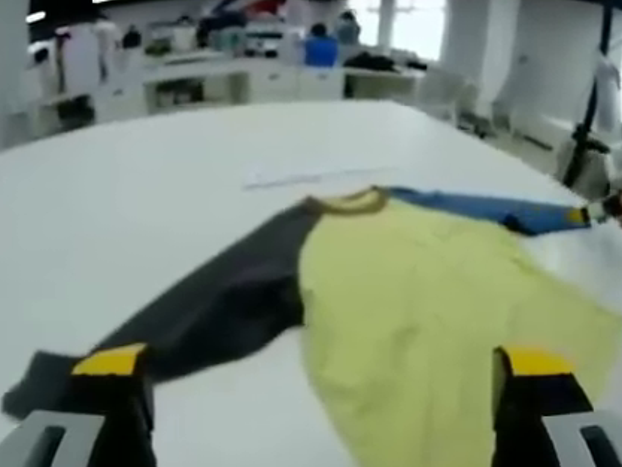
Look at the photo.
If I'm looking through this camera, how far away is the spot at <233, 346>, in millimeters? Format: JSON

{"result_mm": 254}

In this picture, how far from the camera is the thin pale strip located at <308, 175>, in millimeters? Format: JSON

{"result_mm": 540}

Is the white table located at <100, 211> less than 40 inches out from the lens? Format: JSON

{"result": true}

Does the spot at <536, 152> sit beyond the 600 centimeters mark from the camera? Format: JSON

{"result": false}

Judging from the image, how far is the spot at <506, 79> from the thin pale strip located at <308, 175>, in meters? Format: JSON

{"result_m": 4.57}

